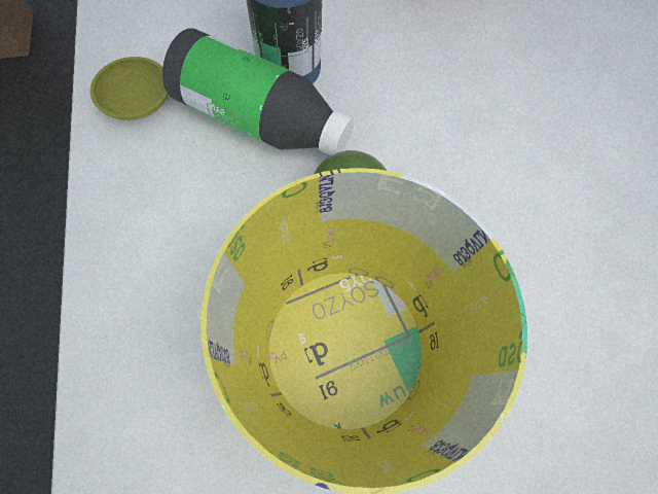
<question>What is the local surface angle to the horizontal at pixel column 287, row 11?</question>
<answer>~90°</answer>
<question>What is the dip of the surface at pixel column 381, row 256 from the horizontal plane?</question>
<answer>~80°</answer>
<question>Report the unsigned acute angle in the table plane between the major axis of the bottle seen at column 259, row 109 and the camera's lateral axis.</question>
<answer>~28°</answer>
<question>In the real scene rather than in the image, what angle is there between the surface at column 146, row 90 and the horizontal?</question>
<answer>~0°</answer>
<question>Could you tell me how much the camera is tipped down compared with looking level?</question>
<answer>~69°</answer>
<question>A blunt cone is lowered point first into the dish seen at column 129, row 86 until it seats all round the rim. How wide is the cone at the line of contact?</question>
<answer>~54 millimetres</answer>
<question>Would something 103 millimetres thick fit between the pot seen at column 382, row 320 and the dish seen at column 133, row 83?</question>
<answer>Yes</answer>
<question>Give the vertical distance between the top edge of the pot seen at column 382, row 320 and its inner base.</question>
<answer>~108 millimetres</answer>
